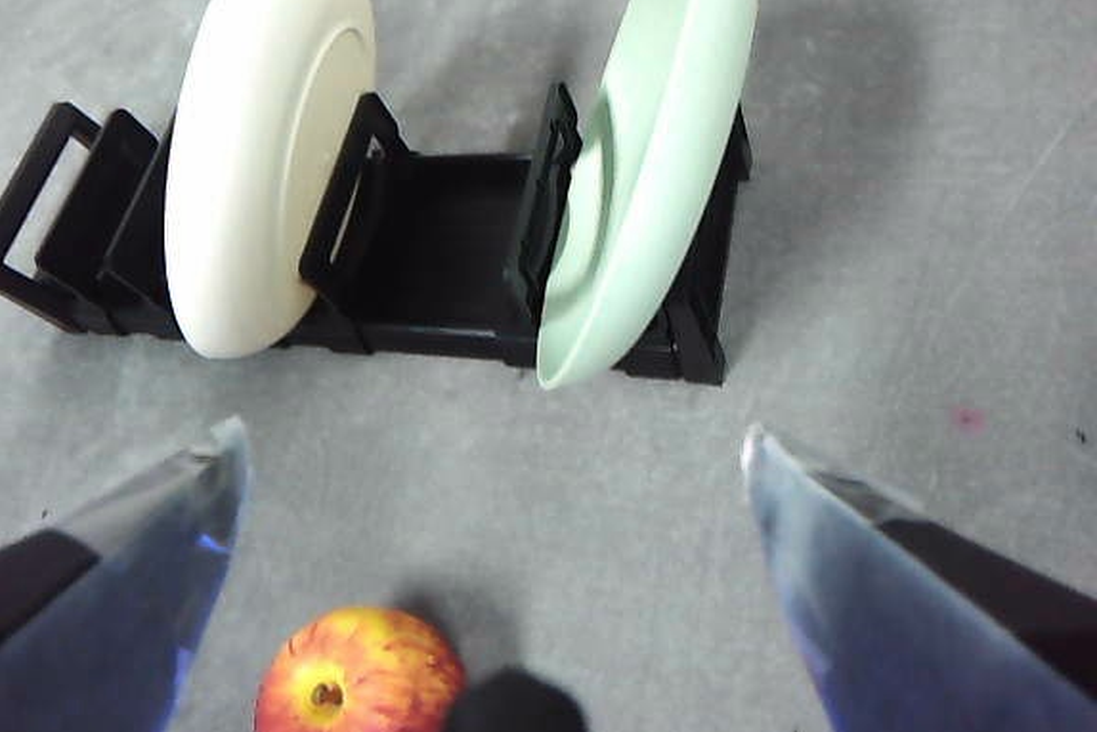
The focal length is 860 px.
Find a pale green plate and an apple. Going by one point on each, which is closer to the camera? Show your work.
Pale green plate: pixel (673, 71), depth ≈ 23.5 cm
Apple: pixel (367, 677), depth ≈ 29.6 cm
Comparison: 23.5 < 29.6
Closer to the camera: pale green plate
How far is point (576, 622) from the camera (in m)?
0.344
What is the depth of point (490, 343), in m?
0.402
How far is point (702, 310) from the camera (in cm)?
33.2
